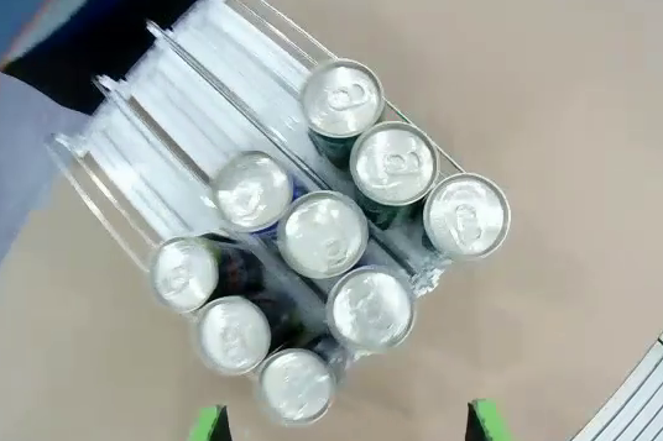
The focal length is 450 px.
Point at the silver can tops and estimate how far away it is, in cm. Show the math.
Position in the image: (324, 234)
Opposite edges: (297, 272), (349, 199)
Span in the image = √((349 - 297)² + (272 - 199)²) = 90 px
Real span ≈ 5.3 cm
Depth = focal length × real span / span in the image = 450 × 5.3 / 90 = 26.5 cm
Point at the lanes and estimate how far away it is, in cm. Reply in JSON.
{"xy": [198, 73], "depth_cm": 40.2}
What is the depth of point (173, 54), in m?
0.40
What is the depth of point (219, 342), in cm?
28.5
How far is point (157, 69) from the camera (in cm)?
40.4
